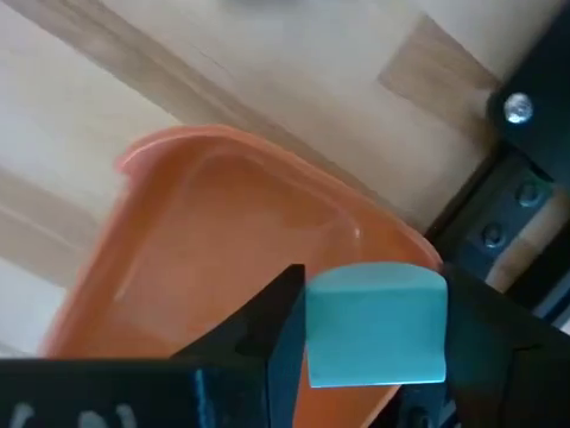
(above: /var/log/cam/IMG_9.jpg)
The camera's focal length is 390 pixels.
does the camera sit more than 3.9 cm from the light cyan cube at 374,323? Yes
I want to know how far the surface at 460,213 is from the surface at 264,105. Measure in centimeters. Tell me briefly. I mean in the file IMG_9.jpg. About 8.9 cm, straight-line.
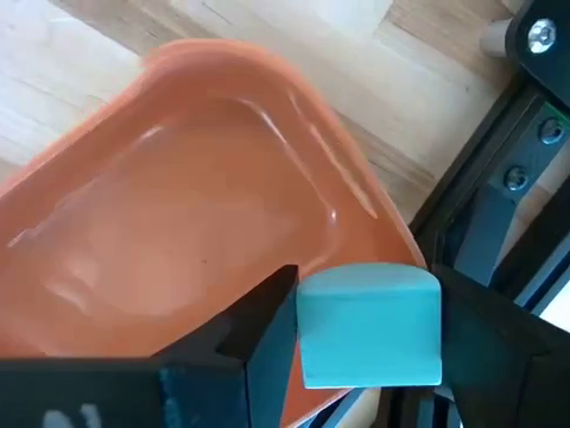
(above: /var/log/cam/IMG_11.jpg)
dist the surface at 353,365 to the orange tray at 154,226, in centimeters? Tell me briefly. ~9.5 cm
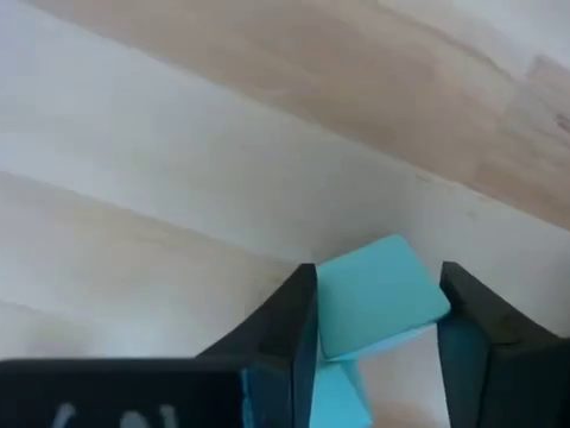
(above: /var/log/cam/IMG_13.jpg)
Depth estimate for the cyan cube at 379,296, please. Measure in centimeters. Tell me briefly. Close to 9.5 cm.
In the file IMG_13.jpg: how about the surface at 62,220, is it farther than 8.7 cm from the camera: Yes
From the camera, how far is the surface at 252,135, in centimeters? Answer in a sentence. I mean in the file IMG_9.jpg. The depth is 15.2 cm.
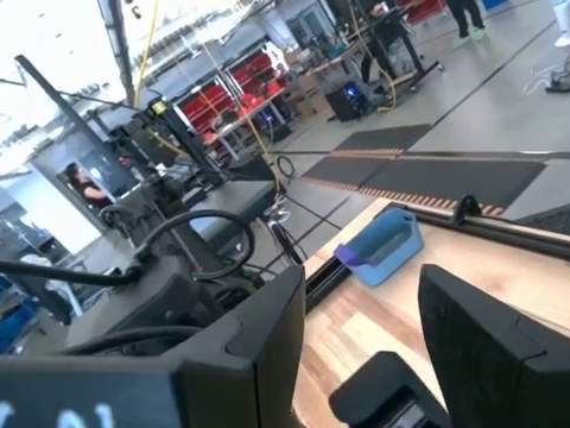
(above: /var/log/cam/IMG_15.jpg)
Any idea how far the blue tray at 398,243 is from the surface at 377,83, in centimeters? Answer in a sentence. I get 499.2 cm.
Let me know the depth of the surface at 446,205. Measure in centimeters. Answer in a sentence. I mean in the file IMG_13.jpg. I'd say 11.9 cm.
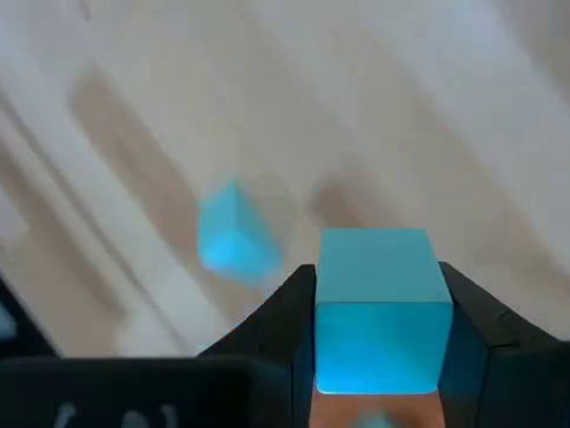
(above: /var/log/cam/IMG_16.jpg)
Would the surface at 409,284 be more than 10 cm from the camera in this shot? No
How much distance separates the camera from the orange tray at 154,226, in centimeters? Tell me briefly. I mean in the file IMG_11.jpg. Somewhere near 15.4 cm.
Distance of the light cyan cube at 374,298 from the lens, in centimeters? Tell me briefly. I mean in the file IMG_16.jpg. About 7.4 cm.
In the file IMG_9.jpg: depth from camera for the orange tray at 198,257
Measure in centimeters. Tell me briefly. Roughly 17.0 cm from the viewpoint.
